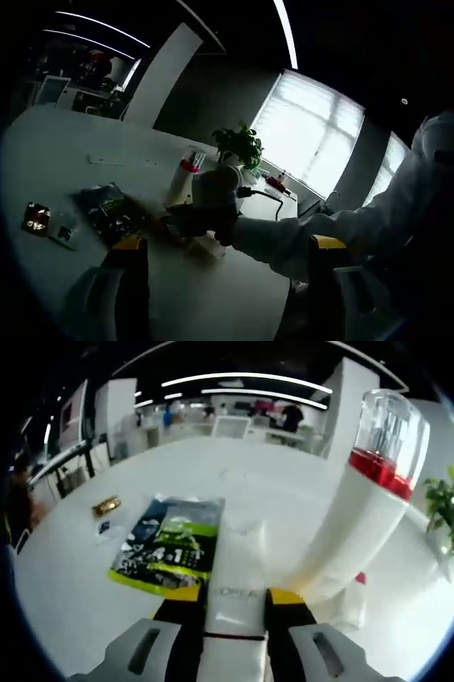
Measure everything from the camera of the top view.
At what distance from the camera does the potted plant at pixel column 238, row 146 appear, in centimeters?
101.4 cm
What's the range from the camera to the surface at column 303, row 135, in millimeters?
2192 mm
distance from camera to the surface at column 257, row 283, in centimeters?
24.4 cm
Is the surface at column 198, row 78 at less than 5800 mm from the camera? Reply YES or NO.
YES
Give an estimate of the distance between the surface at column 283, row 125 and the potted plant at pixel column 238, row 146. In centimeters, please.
169.2 cm
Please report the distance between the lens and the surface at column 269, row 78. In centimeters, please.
237.2 cm
